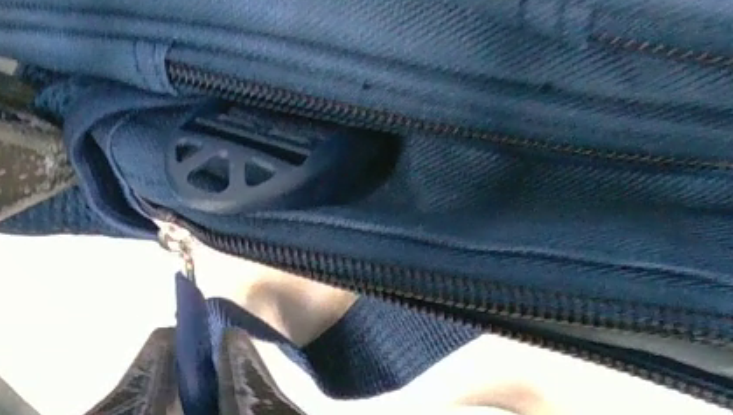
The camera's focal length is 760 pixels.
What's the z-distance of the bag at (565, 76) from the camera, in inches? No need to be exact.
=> around 4 inches
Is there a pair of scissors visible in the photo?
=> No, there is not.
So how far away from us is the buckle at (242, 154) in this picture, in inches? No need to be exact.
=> around 5 inches
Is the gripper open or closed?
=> Closed around the navy zipper pull.
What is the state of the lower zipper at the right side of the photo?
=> The lower zipper is open there, with its rows of teeth apart.
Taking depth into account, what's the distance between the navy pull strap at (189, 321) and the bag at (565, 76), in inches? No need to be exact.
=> around 3 inches
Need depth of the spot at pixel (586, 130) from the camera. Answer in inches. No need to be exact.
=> around 5 inches
